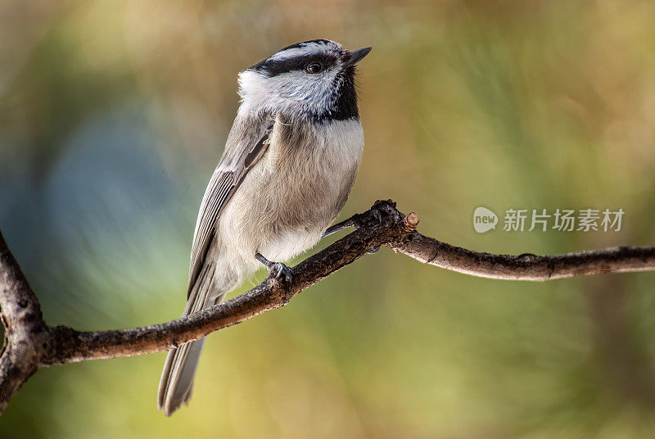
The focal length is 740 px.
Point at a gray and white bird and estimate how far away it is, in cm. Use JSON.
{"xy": [272, 180], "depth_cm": 21.6}
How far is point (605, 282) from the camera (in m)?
0.22
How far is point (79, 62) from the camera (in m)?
0.28
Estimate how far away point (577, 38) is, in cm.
23.7
